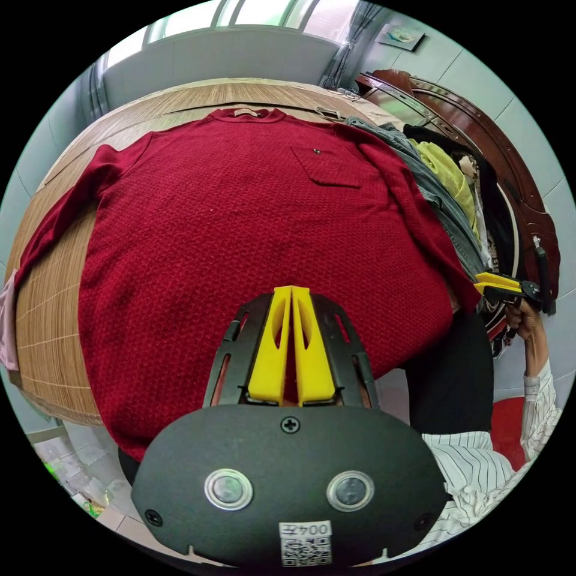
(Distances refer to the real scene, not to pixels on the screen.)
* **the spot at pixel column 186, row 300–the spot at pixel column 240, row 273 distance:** 2.5 inches
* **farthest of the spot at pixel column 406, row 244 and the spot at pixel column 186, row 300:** the spot at pixel column 406, row 244
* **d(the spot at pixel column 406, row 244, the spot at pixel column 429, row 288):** 3.7 inches
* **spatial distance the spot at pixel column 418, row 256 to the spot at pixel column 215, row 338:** 14.2 inches
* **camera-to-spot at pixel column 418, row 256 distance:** 10.5 inches
